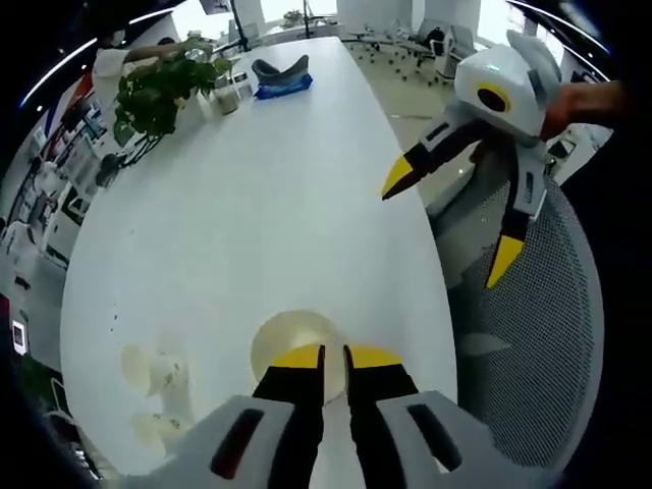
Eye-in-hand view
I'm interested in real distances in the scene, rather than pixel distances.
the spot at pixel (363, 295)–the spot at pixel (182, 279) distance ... 0.275 meters.
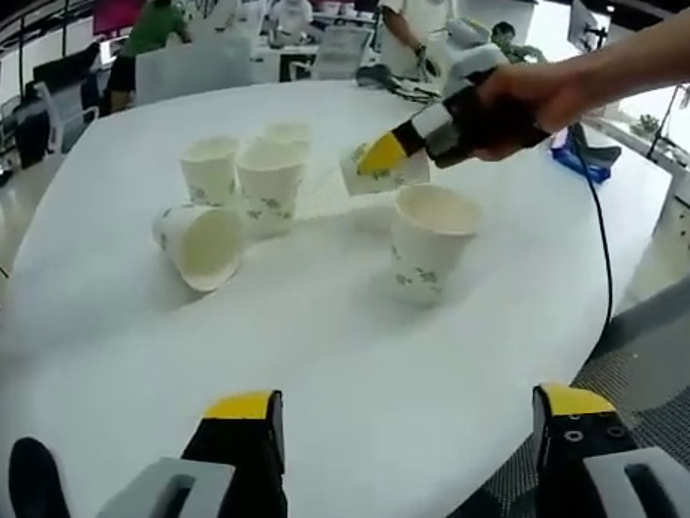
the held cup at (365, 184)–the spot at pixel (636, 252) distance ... 0.478 meters.
